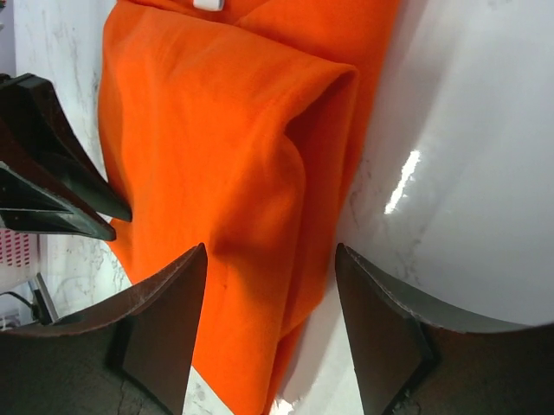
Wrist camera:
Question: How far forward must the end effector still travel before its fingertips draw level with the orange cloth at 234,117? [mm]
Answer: 33 millimetres.

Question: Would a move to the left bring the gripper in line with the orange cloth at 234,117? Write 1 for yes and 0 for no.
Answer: 1

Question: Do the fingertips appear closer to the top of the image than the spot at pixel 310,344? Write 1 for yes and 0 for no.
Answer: 1.

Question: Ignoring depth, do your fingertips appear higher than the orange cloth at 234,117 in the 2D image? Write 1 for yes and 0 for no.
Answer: 0.

